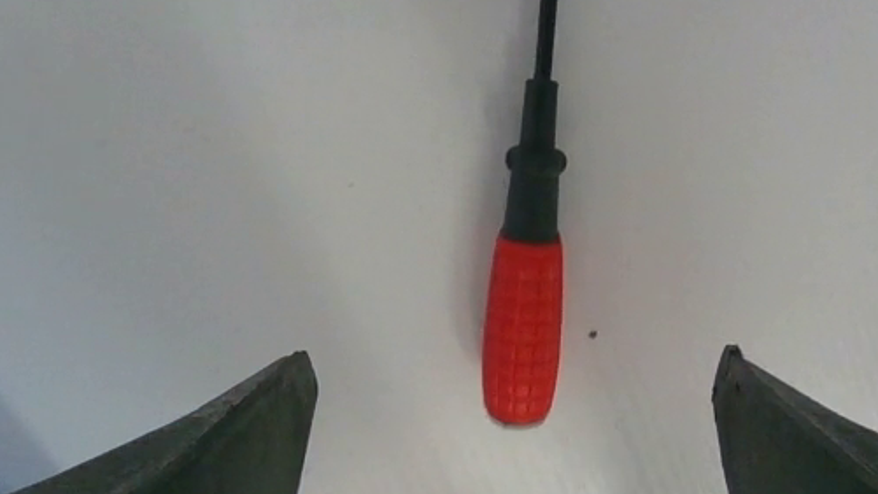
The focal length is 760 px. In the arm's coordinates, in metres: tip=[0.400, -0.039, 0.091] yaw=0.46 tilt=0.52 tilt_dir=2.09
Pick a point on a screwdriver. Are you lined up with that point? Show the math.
Screwdriver: pixel (523, 312)
Where the gripper would land: (522, 262)
Error right in the image ≈ 0.001 m
Error up in the image ≈ -0.015 m
Image right, in the arm's axes = (cos(yaw), sin(yaw)) = (cos(0.46), sin(0.46)) = (0.896, 0.444)
Image up, in the arm's axes = (-sin(yaw), cos(yaw)) = (-0.444, 0.896)
Move = error right * image right + error up * image up = 0.001 * (0.896, 0.444) + (-0.015) * (-0.444, 0.896) = (0.008, -0.013) m
New position = tip + move = (0.400, -0.039) + (0.008, -0.013) = (0.408, -0.052) m
Distance to move = sqrt(0.008^2 + (-0.013)^2) = 0.015 m
Lined up (within 0.02 m)? 0.015 < 0.02, so yes
